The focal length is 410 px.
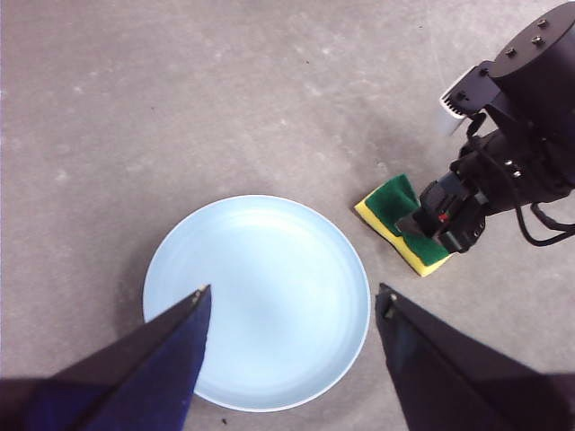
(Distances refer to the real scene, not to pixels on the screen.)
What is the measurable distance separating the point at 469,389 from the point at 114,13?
0.657m

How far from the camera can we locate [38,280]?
0.369 metres

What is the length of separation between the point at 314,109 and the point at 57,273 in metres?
0.353

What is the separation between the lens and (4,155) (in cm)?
43.1

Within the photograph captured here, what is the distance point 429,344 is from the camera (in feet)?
0.299

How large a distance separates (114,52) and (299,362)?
0.454 metres

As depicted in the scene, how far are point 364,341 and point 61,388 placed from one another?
0.355 meters

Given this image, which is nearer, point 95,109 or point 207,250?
point 207,250

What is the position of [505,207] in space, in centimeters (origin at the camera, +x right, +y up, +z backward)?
(17.9, 0.7, -34.8)

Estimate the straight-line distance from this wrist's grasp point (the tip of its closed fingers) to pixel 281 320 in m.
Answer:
0.261

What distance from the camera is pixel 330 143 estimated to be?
518 millimetres

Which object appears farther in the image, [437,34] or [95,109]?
[437,34]

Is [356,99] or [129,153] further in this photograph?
[356,99]

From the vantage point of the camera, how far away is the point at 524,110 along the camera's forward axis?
28.1 centimetres

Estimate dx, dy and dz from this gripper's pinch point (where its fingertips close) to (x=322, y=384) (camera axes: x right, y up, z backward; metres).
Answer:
(0.024, -0.116, -0.213)

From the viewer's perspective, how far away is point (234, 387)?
0.339m

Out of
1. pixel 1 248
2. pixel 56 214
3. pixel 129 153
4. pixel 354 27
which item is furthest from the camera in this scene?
pixel 354 27

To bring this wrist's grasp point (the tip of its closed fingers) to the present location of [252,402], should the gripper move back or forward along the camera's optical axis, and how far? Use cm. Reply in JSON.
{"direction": "forward", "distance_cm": 19.7}

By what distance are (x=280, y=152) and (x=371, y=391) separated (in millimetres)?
282

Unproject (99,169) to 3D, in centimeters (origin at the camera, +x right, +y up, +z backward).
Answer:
(-21.0, 5.1, -44.1)

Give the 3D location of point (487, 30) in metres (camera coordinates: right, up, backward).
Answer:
(0.337, 0.324, -0.716)

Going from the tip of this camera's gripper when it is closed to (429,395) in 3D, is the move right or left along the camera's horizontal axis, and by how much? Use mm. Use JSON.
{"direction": "right", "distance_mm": 31}

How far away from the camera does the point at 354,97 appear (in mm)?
570

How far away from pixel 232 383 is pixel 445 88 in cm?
50.9

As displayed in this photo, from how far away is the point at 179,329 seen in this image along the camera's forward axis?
3.95 inches

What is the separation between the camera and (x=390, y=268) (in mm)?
435

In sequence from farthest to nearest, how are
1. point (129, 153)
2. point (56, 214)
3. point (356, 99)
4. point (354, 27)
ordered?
1. point (354, 27)
2. point (356, 99)
3. point (129, 153)
4. point (56, 214)
